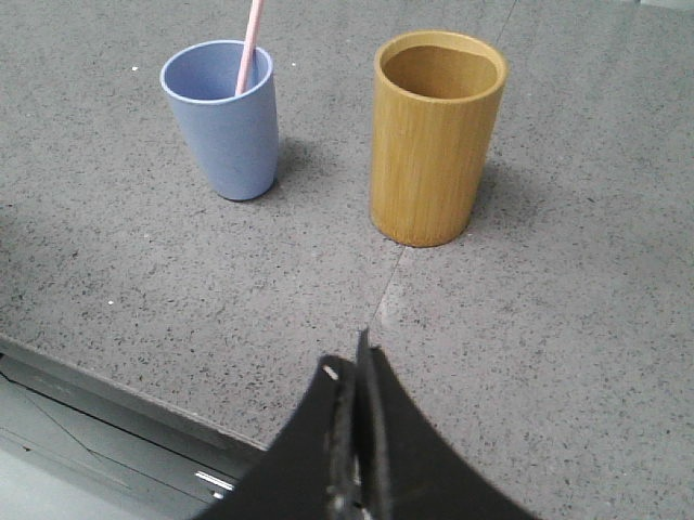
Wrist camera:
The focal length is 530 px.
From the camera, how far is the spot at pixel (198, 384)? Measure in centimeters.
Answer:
33.8
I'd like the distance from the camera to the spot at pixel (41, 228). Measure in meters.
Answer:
0.429
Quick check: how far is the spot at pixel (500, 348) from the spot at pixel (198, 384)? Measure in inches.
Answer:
7.7
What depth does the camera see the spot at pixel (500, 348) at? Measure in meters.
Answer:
0.350
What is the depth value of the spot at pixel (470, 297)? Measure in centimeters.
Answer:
37.6
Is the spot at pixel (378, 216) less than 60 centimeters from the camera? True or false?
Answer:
true
